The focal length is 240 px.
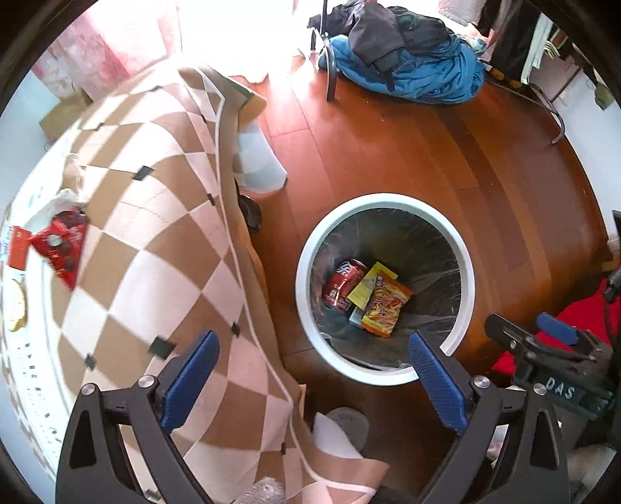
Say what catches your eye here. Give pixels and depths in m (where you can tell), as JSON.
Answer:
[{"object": "white-rimmed bin", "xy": [464, 271], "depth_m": 0.291}, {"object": "red snack wrapper", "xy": [62, 244]}, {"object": "red can", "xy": [344, 285], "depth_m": 0.482}, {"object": "yellow card", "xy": [367, 285], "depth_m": 0.476}, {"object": "orange-and-yellow wrapper", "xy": [384, 308], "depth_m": 0.438}, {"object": "brown-and-white checkered cloth", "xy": [155, 248], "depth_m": 0.123}]

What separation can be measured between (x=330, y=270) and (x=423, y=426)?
0.50 meters

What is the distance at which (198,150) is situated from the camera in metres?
0.20

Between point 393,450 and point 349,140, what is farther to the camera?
point 349,140

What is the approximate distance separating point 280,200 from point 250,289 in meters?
0.40

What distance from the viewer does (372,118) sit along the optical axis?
65.6 centimetres

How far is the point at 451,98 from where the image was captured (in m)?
0.60

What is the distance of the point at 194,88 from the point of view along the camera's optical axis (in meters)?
0.20

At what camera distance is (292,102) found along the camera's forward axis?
2.206ft

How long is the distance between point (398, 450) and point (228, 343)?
24.74 inches

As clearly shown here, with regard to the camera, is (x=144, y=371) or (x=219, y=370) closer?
(x=144, y=371)

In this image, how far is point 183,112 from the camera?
174 millimetres

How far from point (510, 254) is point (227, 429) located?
2.755 feet

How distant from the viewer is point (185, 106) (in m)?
0.18

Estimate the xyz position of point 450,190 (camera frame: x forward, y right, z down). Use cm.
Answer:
(60.9, 41.6, -21.9)

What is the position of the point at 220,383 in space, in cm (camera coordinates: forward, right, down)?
(12.7, -5.7, 7.4)

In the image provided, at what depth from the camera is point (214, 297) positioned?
0.16 metres

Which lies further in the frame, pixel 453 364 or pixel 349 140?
pixel 349 140
